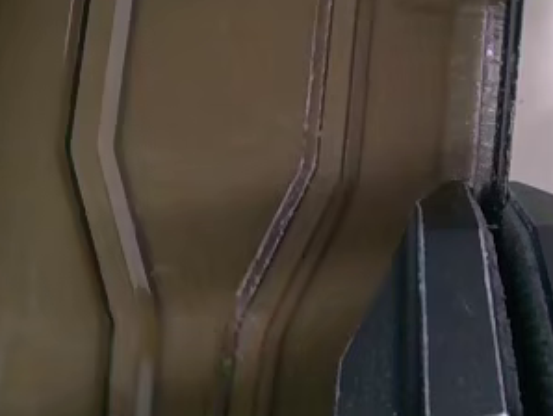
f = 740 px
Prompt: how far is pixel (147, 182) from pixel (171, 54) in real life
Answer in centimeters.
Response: 2 centimeters

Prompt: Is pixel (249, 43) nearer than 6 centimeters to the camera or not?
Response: no

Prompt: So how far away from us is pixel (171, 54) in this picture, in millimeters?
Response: 107 millimeters

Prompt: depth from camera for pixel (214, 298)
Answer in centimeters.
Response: 10 centimeters

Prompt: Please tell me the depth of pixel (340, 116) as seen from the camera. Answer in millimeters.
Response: 104 millimeters

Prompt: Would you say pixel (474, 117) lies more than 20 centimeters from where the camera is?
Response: no

